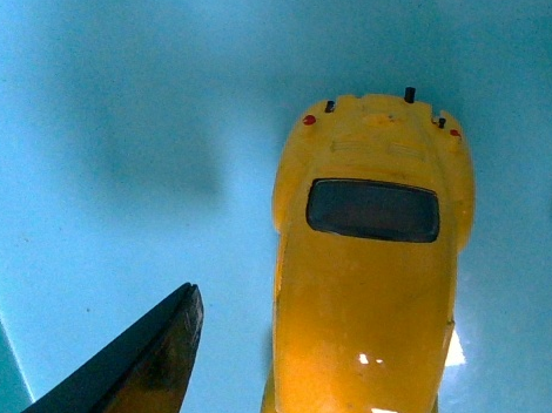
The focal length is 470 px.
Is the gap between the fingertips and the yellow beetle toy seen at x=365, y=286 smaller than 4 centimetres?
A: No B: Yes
B
